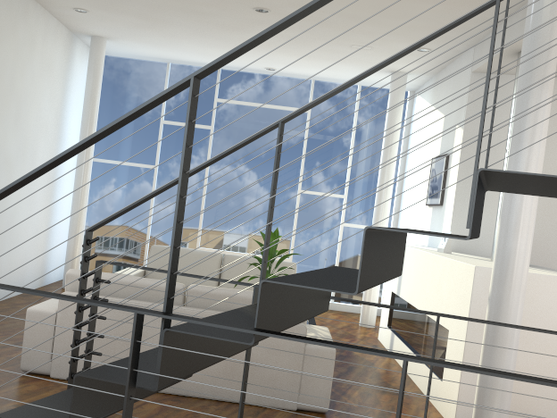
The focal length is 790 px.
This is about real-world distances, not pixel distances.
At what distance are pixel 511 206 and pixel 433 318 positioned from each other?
1620 mm

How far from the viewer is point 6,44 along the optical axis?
5.70 metres

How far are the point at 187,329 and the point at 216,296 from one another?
1.97 metres

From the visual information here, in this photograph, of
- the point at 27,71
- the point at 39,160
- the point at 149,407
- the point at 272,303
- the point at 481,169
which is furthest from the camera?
the point at 39,160

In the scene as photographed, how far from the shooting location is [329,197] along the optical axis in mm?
8505

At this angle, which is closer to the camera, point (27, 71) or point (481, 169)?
point (481, 169)

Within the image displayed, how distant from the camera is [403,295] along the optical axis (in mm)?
5925

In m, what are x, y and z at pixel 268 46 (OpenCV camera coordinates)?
(-0.09, -1.42, 7.00)

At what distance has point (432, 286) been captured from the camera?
498 cm

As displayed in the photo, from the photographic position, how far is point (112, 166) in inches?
334

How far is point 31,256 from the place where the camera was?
6.92 m

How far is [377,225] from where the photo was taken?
746cm

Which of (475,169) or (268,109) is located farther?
(268,109)

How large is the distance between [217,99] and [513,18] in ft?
13.1

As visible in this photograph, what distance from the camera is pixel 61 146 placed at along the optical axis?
7457 mm

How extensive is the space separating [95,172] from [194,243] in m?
1.31

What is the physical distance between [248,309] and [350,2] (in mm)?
3152

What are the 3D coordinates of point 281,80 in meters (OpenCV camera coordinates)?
(0.03, -1.37, 8.50)

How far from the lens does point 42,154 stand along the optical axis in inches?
271

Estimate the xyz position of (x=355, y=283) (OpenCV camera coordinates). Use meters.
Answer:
(0.22, 0.21, 2.23)

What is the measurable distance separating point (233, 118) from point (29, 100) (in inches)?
103

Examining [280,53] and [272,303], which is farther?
[280,53]

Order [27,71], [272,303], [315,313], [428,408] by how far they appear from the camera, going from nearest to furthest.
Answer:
[272,303] < [315,313] < [428,408] < [27,71]
